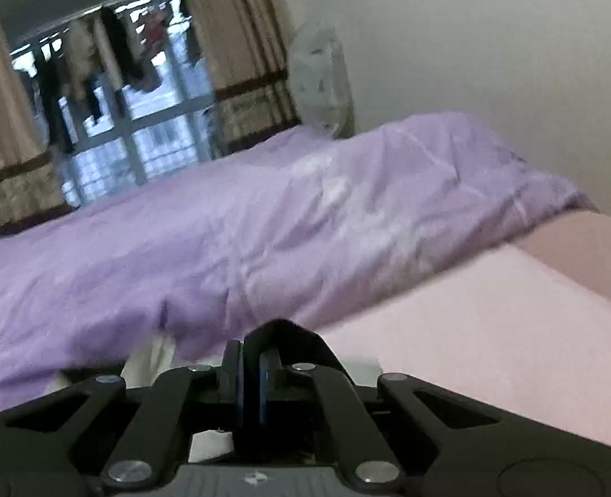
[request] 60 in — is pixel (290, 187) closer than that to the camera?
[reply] Yes.
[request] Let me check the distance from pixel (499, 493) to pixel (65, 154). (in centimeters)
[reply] 354.1 cm.
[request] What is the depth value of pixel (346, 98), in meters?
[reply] 2.370 m.
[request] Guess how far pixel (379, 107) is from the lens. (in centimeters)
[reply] 207.6 cm.
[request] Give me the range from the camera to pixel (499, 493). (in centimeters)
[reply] 5.0 cm.
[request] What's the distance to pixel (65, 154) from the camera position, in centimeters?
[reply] 291.4 cm.
